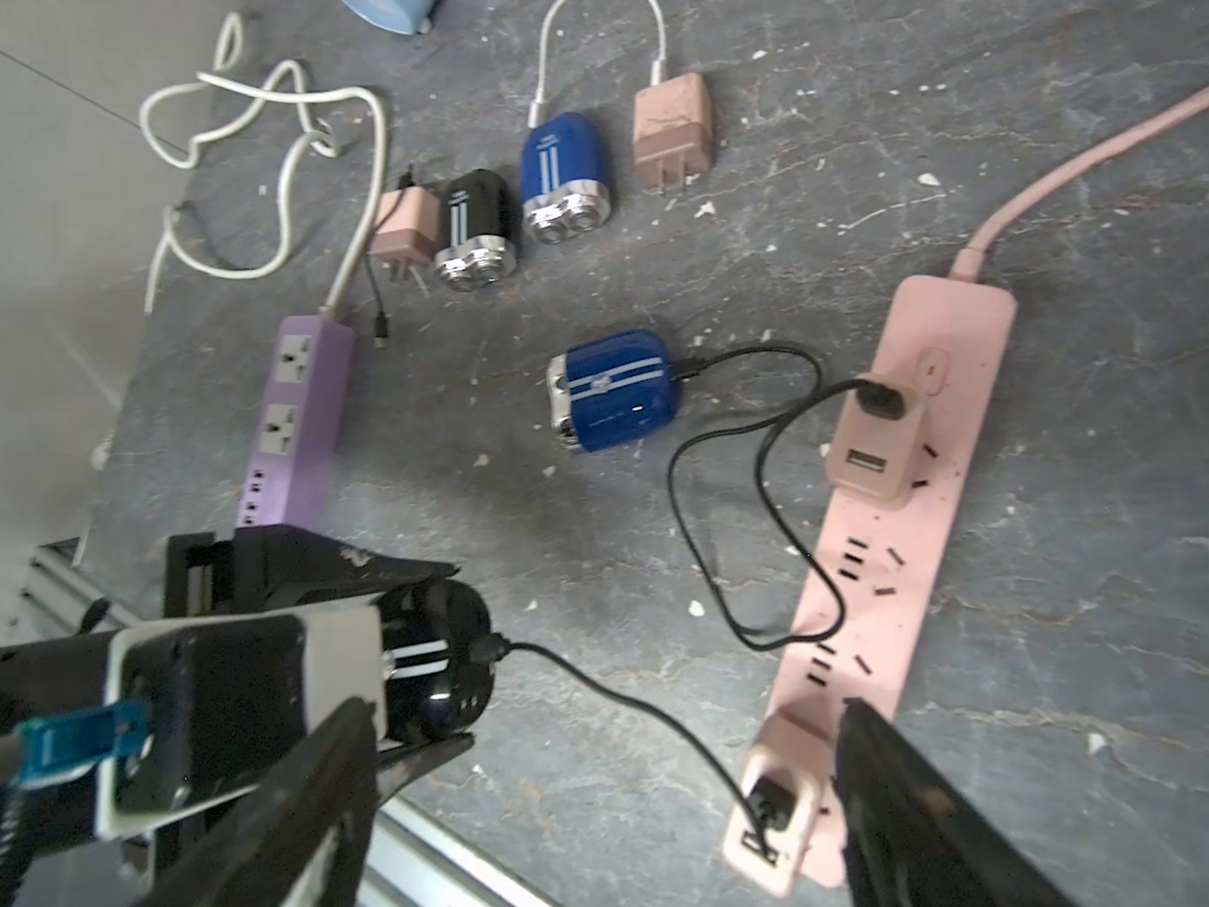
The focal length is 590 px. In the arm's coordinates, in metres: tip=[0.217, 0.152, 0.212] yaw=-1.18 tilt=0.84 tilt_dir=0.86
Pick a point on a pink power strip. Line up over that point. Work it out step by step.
Pink power strip: pixel (949, 318)
Going straight down, the gripper lands at: (805, 628)
Gap right in the image: about 0.068 m
Gap up in the image: about 0.118 m
Image right, in the arm's axes = (cos(yaw), sin(yaw)) = (cos(-1.18), sin(-1.18)) = (0.381, -0.925)
Image up, in the arm's axes = (-sin(yaw), cos(yaw)) = (0.925, 0.381)
Move = gap right * image right + gap up * image up = 0.068 * (0.381, -0.925) + 0.118 * (0.925, 0.381) = (0.135, -0.018) m
Goal = tip + move = (0.217, 0.152) + (0.135, -0.018) = (0.352, 0.134) m
Length of the move = sqrt(0.135^2 + (-0.018)^2) = 0.136 m
Lined up to begin with (within 0.02 m)? 0.136 >= 0.02, so no
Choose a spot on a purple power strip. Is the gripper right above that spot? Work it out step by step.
Purple power strip: pixel (286, 489)
Going straight down, the gripper lands at: (805, 628)
Gap right in the image: about -0.343 m
Gap up in the image: about 0.068 m
Image right, in the arm's axes = (cos(yaw), sin(yaw)) = (cos(-1.18), sin(-1.18)) = (0.381, -0.925)
Image up, in the arm's axes = (-sin(yaw), cos(yaw)) = (0.925, 0.381)
Move = gap right * image right + gap up * image up = -0.343 * (0.381, -0.925) + 0.068 * (0.925, 0.381) = (-0.068, 0.343) m
Goal = tip + move = (0.217, 0.152) + (-0.068, 0.343) = (0.149, 0.495) m
Length of the move = sqrt((-0.068)^2 + 0.343^2) = 0.350 m
Lined up (within 0.02 m)? 0.350 >= 0.02, so no
